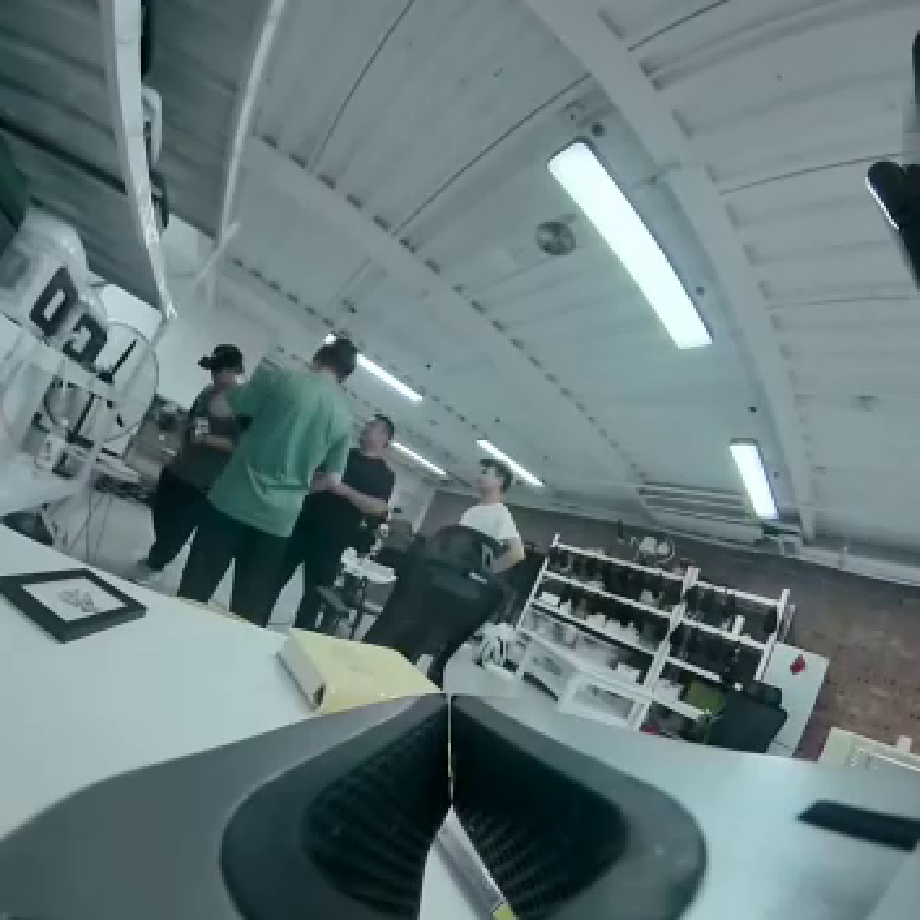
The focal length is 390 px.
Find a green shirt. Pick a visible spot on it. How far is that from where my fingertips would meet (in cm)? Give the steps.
Where the fingertips would meet: pixel (473, 685), depth ≈ 11.0 cm
Green shirt: pixel (298, 433), depth ≈ 149.1 cm
Ahead = object depth - fingertip depth = 149.1 - 11.0 = 138.1 cm
Right of the fingertips ≈ -59.0 cm
Down from the fingertips ≈ -32.9 cm
Straight-line distance = √(ahead² + right² + down²) = √(138.1² + (-59.0)² + (-32.9)²) = 153.7 cm
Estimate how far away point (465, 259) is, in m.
2.476
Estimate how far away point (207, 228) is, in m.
1.370
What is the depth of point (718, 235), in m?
1.342
